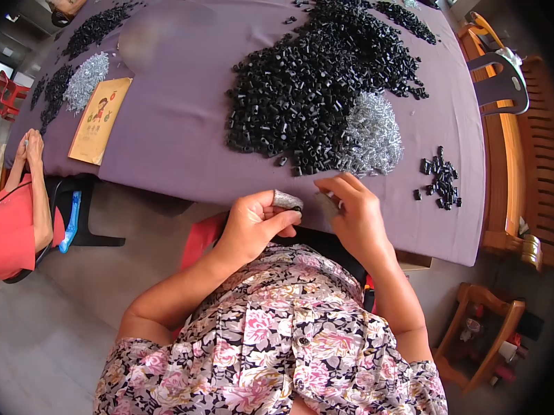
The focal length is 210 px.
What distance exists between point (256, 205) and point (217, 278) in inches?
4.27

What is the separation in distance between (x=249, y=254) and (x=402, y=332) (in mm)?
272

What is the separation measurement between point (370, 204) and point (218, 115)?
0.273 meters

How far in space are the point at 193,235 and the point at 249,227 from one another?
0.166 m

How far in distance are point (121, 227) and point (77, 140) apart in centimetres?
65.4

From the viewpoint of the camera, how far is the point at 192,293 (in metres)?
0.264

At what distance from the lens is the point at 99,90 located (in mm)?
320

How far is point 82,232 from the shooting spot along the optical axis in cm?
55.4

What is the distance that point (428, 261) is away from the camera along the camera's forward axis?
0.707 m

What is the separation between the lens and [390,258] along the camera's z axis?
0.260m

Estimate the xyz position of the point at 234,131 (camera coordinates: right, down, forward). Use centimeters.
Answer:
(-6.7, -12.4, 32.5)

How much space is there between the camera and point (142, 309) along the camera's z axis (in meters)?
0.250

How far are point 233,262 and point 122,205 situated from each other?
3.017ft

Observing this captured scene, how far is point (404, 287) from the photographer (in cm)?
26.2

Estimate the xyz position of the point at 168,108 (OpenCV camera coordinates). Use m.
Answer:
(-0.191, -0.184, 0.319)

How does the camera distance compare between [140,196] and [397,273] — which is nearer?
[397,273]

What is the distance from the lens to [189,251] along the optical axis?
35.9 cm

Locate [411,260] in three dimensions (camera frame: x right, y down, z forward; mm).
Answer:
(547, 200, 711)

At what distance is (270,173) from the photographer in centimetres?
33.4
